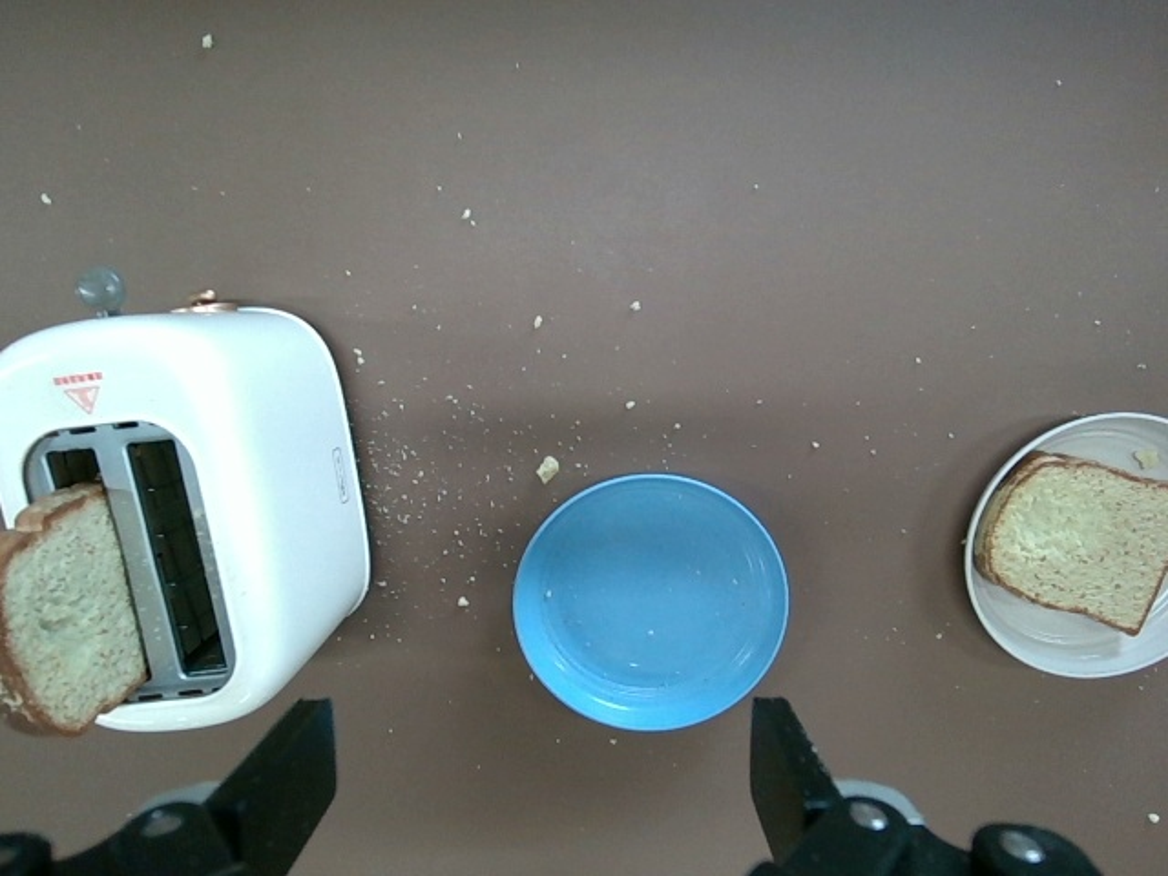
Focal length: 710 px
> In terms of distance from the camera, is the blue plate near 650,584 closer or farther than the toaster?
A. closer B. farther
B
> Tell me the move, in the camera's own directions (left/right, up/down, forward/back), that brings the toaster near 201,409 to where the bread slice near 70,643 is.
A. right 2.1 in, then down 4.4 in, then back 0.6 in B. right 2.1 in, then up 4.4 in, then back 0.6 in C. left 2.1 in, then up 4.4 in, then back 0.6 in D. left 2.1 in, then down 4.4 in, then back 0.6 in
D
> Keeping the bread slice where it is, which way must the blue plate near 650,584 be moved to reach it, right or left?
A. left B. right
A
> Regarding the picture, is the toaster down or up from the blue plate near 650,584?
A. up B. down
A
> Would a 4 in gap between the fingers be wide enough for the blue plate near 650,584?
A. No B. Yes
A
